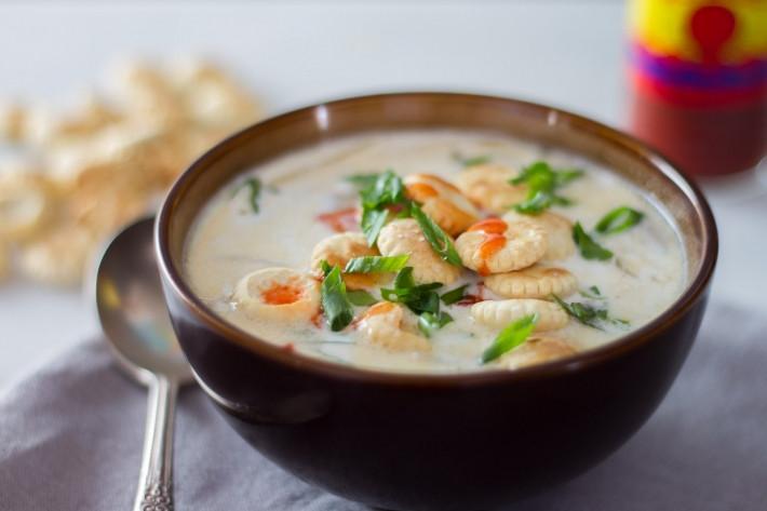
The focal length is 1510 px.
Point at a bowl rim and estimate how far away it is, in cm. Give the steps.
Pixel: (453, 377)
Edges: (159, 265), (716, 256)
Size in the image = sqrt((716 - 159)**2 + (265 - 256)**2) = 557 px
Actual size ~ 14.0 cm
Depth = focal length * actual size / size in the image = 1510 * 14.0 / 557 = 38.0 cm
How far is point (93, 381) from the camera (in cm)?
47.2
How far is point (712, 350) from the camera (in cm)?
47.5
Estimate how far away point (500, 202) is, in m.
0.452
